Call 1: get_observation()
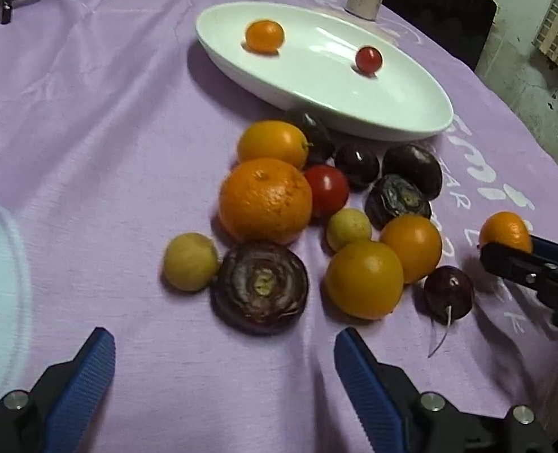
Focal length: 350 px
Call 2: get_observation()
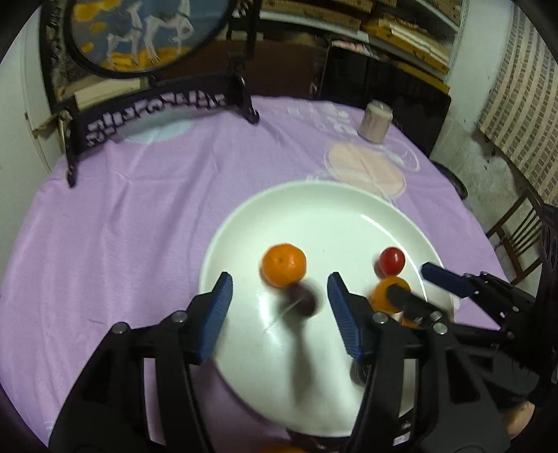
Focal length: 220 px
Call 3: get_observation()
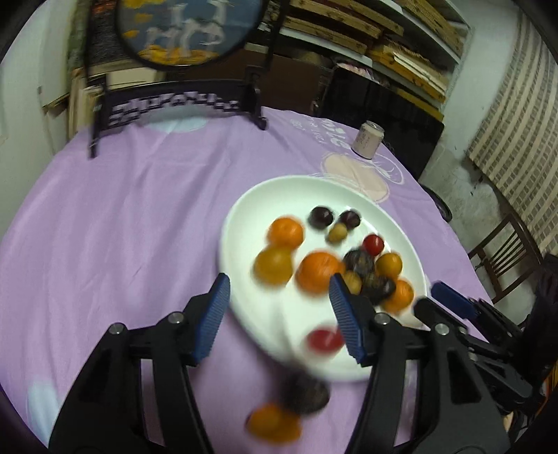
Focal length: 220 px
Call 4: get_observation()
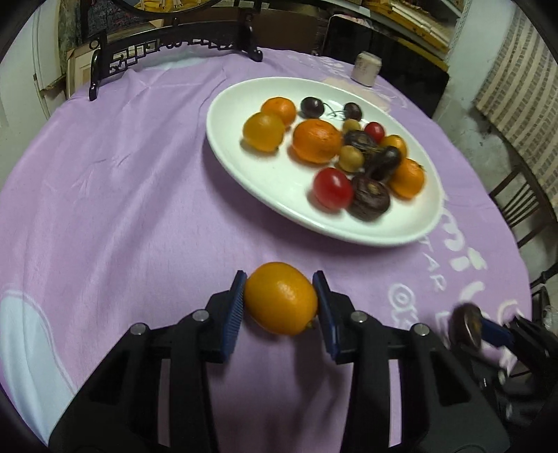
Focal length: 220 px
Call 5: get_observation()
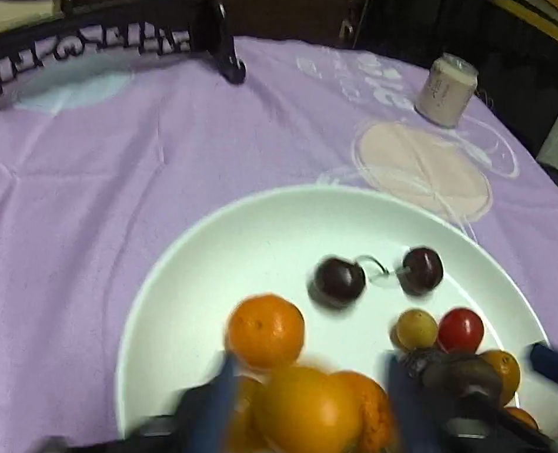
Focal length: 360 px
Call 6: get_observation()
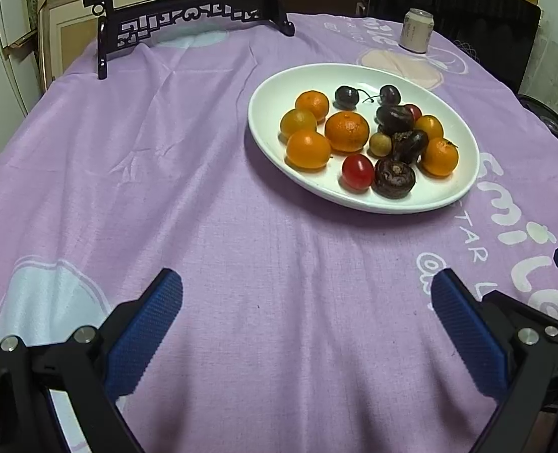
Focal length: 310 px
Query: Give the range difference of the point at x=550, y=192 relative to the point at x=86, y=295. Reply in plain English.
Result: Relative to the point at x=86, y=295, the point at x=550, y=192 is further back by 90 mm.
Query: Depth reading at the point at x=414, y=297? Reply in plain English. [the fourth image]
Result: Looking through the camera, the point at x=414, y=297 is about 142 mm away.
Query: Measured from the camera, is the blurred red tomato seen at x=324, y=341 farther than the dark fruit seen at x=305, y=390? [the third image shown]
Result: yep
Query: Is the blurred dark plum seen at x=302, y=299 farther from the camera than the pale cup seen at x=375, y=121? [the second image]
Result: nope
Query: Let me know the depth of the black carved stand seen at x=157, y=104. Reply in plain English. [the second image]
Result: The black carved stand seen at x=157, y=104 sits 312 mm from the camera.
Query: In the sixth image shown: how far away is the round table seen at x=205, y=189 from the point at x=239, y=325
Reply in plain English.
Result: The direct distance between the point at x=239, y=325 and the round table seen at x=205, y=189 works out to 122 mm.
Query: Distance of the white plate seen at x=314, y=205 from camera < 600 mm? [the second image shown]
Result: yep
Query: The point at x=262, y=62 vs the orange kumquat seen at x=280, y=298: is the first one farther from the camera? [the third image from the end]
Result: yep
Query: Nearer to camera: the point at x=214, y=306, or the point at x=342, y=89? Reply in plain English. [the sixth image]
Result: Checking the point at x=214, y=306 against the point at x=342, y=89, the one with less depth is the point at x=214, y=306.
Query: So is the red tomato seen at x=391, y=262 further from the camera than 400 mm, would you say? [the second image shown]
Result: nope
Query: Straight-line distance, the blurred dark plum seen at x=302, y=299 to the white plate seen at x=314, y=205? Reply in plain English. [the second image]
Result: The vector from the blurred dark plum seen at x=302, y=299 to the white plate seen at x=314, y=205 has a length of 108 mm.
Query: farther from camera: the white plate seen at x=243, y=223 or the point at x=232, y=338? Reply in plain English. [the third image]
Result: Between the white plate seen at x=243, y=223 and the point at x=232, y=338, the one lying at greater depth is the white plate seen at x=243, y=223.
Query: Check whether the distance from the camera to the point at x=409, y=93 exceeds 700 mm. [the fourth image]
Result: yep
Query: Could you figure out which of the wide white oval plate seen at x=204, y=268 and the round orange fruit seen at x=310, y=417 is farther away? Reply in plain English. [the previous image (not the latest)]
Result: For the wide white oval plate seen at x=204, y=268 versus the round orange fruit seen at x=310, y=417, the deeper object is the wide white oval plate.
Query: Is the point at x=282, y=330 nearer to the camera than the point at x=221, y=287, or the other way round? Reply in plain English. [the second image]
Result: For the point at x=221, y=287 versus the point at x=282, y=330, closer to the camera is the point at x=221, y=287.
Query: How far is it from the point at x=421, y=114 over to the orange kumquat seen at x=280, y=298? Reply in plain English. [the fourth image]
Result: The estimated distance from the orange kumquat seen at x=280, y=298 to the point at x=421, y=114 is 562 mm.
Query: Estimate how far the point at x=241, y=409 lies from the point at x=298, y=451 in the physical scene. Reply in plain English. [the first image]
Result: The distance separating the point at x=298, y=451 and the point at x=241, y=409 is roughly 28 mm.
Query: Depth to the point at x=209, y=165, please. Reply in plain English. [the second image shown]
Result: The camera is separated from the point at x=209, y=165 by 283 mm.
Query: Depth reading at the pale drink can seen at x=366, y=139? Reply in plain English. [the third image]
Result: Looking through the camera, the pale drink can seen at x=366, y=139 is about 477 mm away.
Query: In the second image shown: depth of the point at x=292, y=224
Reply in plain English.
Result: The distance from the camera to the point at x=292, y=224 comes out to 227 mm.
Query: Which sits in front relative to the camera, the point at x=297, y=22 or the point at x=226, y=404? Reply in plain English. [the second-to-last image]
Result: Between the point at x=297, y=22 and the point at x=226, y=404, the one closer to the camera is the point at x=226, y=404.
